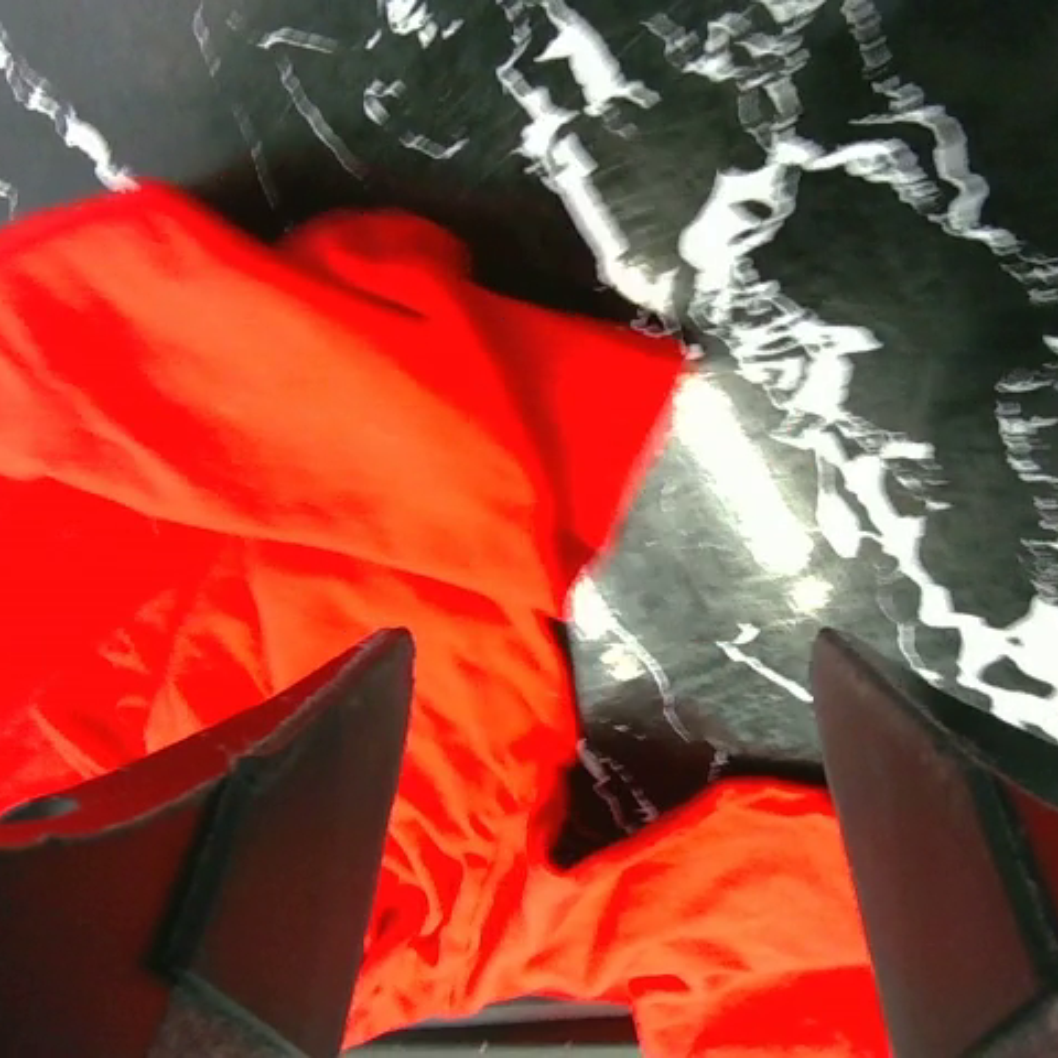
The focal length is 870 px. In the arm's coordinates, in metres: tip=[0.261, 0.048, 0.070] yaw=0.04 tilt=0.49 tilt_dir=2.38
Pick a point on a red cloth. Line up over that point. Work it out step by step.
Red cloth: at (206, 457)
Spot straight below the gripper: (703, 497)
Offset right in the picture ≈ -0.104 m
Offset up in the picture ≈ 0.012 m
Picture right, in the arm's axes = (cos(yaw), sin(yaw)) = (cos(0.04), sin(0.04)) = (0.999, 0.040)
Picture up, in the arm's axes = (-sin(yaw), cos(yaw)) = (-0.040, 0.999)
Move = offset right × picture right + offset up × picture up = -0.104 × (0.999, 0.040) + 0.012 × (-0.040, 0.999) = (-0.104, 0.008) m
Goal = tip + move = (0.261, 0.048) + (-0.104, 0.008) = (0.157, 0.056) m
Distance to move = √((-0.104)² + 0.008²) = 0.104 m
Already lined up (within 0.02 m)? 0.104 ≥ 0.02, so no
